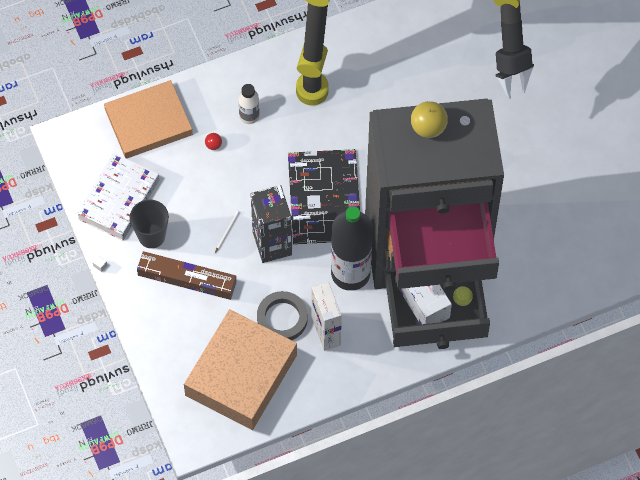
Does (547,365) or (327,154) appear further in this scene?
(327,154)

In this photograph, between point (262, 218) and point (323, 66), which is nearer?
point (262, 218)

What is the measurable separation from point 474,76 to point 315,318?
733 millimetres

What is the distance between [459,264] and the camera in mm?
5103

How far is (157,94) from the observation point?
18.648 ft

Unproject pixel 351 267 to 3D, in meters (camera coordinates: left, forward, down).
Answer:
(-0.069, 5.399, 0.060)

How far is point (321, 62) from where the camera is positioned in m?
5.56

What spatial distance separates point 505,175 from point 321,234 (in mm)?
445

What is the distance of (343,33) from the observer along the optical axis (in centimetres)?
578.8

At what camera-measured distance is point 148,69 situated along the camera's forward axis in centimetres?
655.7

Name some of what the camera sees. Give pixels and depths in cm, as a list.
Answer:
- ball [462, 296]: 544.4 cm

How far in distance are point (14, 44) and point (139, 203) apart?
4.103 ft

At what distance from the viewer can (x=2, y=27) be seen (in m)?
6.61

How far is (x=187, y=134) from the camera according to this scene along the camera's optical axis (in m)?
5.66

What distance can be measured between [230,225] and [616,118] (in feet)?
3.03

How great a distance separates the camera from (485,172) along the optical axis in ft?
16.60

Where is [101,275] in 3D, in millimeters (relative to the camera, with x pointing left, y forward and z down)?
(487, 5527, 79)
